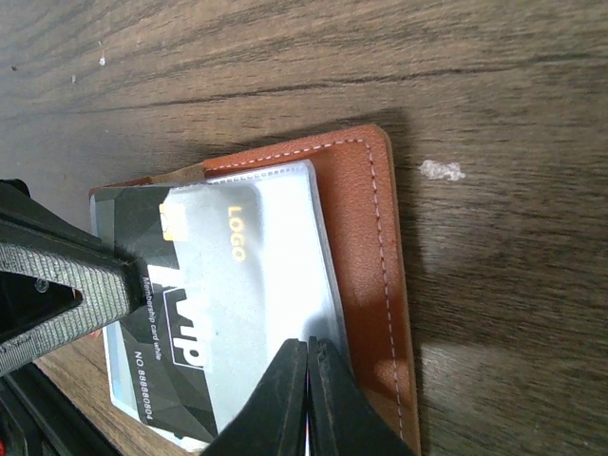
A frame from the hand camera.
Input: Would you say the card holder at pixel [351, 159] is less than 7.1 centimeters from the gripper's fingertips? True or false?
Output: True
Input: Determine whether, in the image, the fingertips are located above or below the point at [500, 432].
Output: Above
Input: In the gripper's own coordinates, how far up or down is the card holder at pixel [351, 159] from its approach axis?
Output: Up: 5.1 centimeters
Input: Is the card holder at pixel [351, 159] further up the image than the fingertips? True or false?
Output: True
